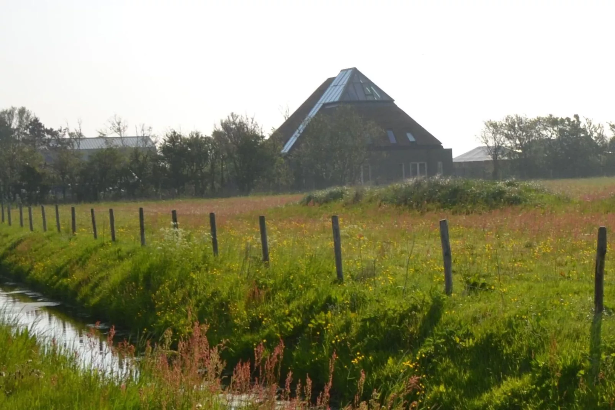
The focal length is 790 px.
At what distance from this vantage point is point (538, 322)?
29.0ft

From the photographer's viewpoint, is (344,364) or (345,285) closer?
(344,364)

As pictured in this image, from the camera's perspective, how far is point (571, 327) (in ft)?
27.9

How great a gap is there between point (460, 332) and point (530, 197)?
21637 millimetres

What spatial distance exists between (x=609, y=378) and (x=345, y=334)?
3.73 meters

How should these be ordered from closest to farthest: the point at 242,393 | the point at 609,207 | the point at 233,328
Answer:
the point at 242,393, the point at 233,328, the point at 609,207

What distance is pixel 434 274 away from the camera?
12984mm

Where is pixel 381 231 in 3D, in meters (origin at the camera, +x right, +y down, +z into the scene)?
(2.03, 0.72, 21.81)

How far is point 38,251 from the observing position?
75.5ft

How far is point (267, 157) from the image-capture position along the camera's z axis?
66.6m

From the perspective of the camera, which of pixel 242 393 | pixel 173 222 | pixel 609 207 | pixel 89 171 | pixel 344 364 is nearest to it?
pixel 242 393

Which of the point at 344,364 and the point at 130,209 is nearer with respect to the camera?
the point at 344,364

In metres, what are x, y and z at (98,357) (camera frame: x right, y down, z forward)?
(-2.90, 2.12, 11.05)

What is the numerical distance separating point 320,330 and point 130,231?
15.3 metres

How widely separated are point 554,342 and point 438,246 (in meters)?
9.65

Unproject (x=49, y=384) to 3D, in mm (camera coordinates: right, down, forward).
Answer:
(-2395, 1672, 7379)

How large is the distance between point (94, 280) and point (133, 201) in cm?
4478

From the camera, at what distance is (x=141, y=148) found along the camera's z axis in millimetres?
78938

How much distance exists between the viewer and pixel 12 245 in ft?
85.3

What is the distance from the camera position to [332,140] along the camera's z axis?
66.9 m

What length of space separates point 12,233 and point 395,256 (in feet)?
59.8

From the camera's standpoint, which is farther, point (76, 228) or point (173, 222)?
point (76, 228)

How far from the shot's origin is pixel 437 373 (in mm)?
8602
